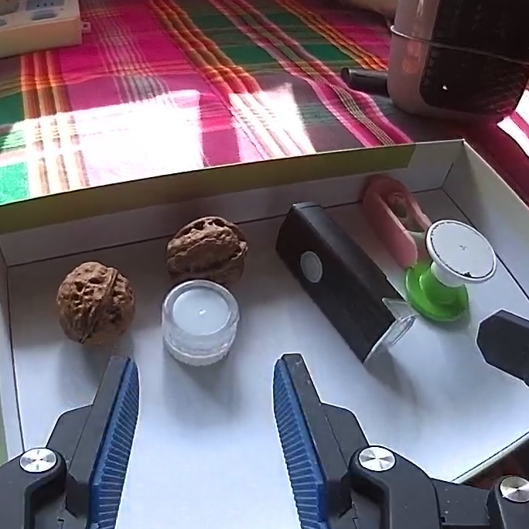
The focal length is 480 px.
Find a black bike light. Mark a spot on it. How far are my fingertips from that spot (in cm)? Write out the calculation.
Where the fingertips would meet: at (203, 371), depth ~ 13.1 cm
Black bike light: at (339, 282), depth ~ 17.5 cm
Ahead = object depth - fingertip depth = 17.5 - 13.1 = 4.4 cm
Right of the fingertips ~ 5.1 cm
Down from the fingertips ~ -2.1 cm
Distance = sqrt(ahead**2 + right**2 + down**2) = sqrt(4.4**2 + 5.1**2 + (-2.1)**2) = 7.1 cm
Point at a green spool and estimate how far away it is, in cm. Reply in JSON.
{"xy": [441, 271], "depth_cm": 18.2}
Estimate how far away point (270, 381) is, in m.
0.169
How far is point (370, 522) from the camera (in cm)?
6.6
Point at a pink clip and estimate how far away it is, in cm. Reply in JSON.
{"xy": [390, 212], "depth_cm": 21.0}
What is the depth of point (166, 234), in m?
0.209
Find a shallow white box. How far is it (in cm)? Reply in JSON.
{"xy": [475, 418], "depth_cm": 16.0}
